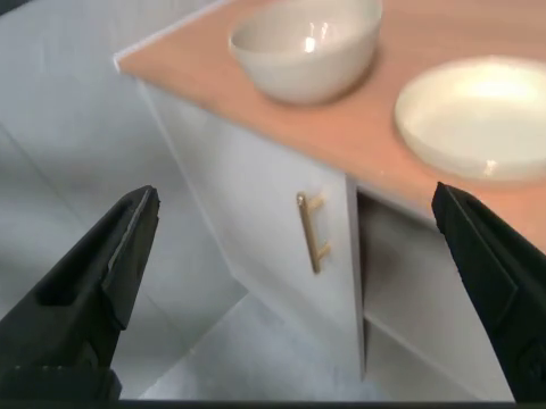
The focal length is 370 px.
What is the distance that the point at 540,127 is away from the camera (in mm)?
302

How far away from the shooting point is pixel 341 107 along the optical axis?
0.386 meters

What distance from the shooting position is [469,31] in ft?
1.428

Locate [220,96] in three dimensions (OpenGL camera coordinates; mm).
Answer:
(-67, 137, -468)

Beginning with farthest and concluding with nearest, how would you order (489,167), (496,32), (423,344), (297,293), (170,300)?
(170,300) > (297,293) > (423,344) > (496,32) > (489,167)

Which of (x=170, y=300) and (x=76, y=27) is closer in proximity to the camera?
(x=76, y=27)

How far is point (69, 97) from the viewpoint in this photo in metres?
0.593

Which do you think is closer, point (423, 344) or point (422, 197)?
point (422, 197)

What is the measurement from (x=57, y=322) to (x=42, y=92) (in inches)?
24.42

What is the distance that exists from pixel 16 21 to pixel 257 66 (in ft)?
1.314

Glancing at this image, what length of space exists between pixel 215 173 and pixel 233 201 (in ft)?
0.204

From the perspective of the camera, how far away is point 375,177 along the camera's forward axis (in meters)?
0.317

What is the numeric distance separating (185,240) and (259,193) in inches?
14.74

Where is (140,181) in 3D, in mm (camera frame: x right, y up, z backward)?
(-263, 46, -736)

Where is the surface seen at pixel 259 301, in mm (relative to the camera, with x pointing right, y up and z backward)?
(-39, -291, -1112)

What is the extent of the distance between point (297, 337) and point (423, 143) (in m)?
0.836

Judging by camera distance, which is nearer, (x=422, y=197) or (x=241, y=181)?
(x=422, y=197)

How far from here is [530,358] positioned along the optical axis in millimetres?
76

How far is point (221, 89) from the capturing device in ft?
1.571

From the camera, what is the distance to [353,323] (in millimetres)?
635

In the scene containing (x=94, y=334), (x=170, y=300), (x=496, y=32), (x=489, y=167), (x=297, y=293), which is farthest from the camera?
(x=170, y=300)

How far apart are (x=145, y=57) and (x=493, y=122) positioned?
1.699ft

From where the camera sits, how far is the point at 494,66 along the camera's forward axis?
1.107 feet
